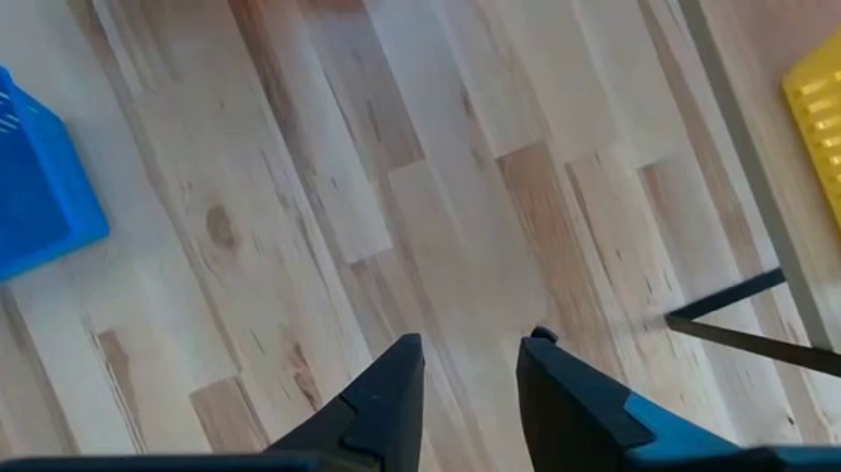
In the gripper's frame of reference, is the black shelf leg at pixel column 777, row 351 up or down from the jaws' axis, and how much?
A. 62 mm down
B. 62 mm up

A.

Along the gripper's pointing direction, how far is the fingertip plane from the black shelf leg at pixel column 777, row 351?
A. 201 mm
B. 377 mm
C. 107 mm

C.

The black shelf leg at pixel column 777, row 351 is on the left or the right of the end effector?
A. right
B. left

A.

